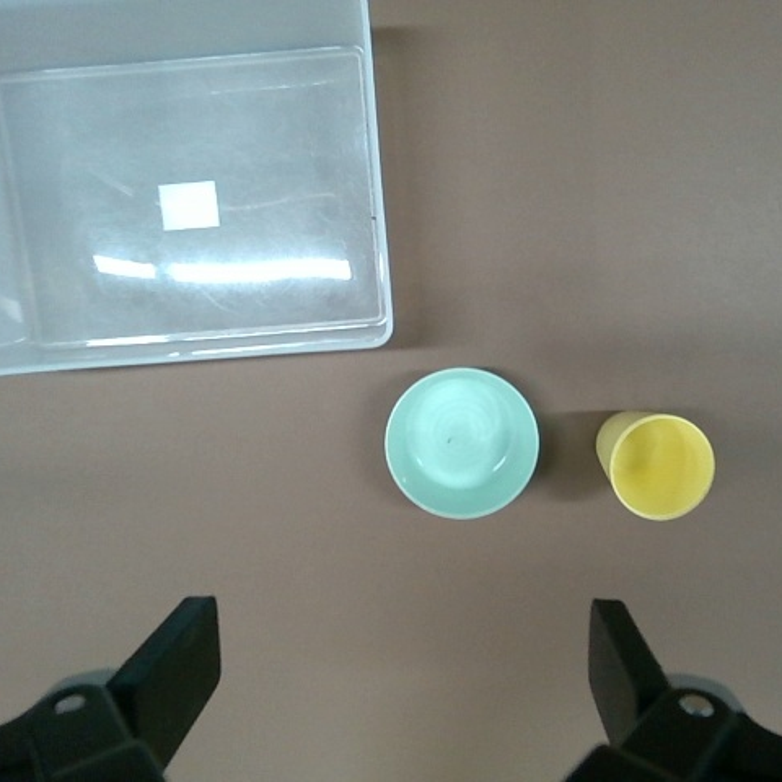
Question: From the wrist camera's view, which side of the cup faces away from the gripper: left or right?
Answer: Right.

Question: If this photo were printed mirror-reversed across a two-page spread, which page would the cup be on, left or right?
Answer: Left.

